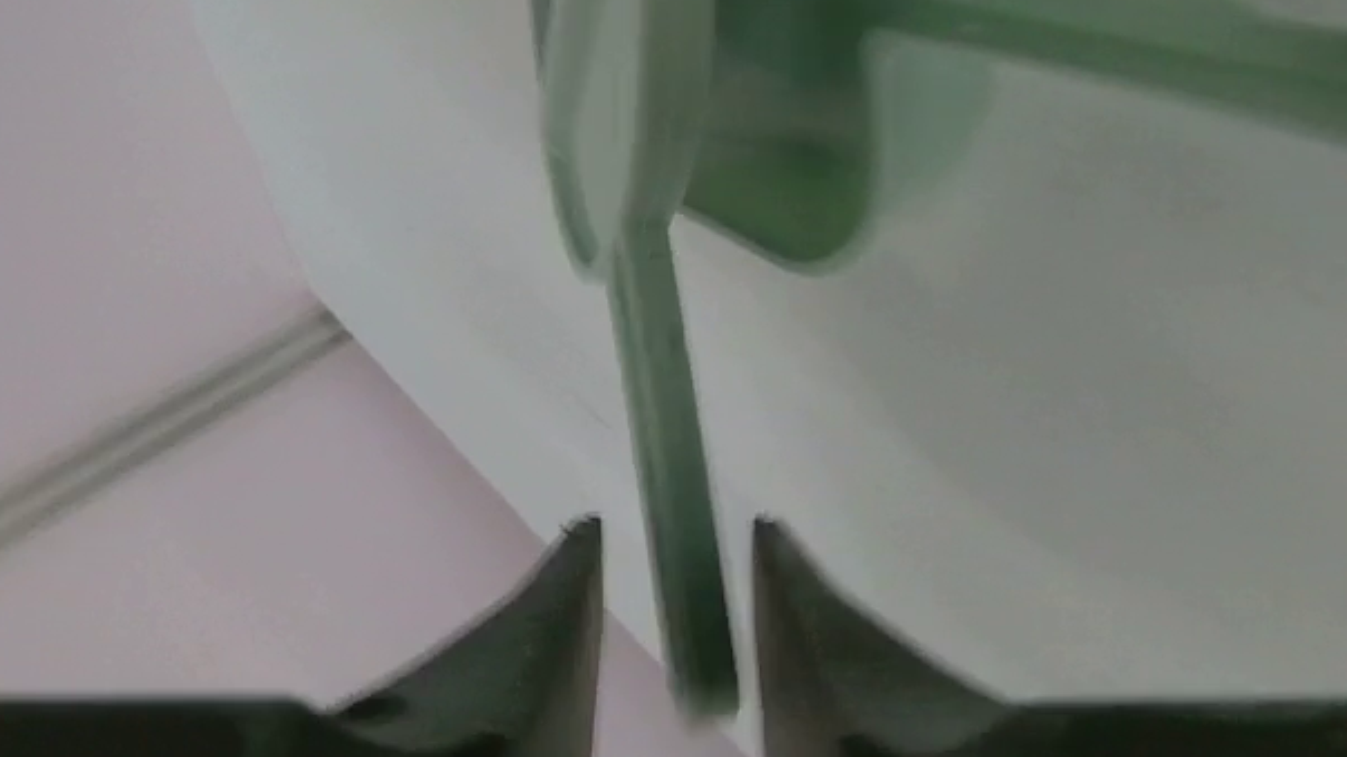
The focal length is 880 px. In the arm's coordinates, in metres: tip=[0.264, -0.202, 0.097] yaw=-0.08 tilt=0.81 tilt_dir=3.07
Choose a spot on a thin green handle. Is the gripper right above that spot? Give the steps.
Thin green handle: pixel (669, 416)
Going straight down, the gripper lands at: (680, 503)
Offset right in the picture ≈ -0.008 m
Offset up in the picture ≈ 0.011 m
Picture right, in the arm's axes = (cos(yaw), sin(yaw)) = (cos(-0.08), sin(-0.08)) = (0.997, -0.080)
Picture up, in the arm's axes = (-sin(yaw), cos(yaw)) = (0.080, 0.997)
Move = offset right * picture right + offset up * picture up = -0.008 * (0.997, -0.080) + 0.011 * (0.080, 0.997) = (-0.007, 0.012) m
New position = tip + move = (0.264, -0.202) + (-0.007, 0.012) = (0.257, -0.190) m
Length of the move = sqrt((-0.007)^2 + 0.012^2) = 0.014 m
Lined up (within 0.02 m)? 0.014 < 0.02, so yes
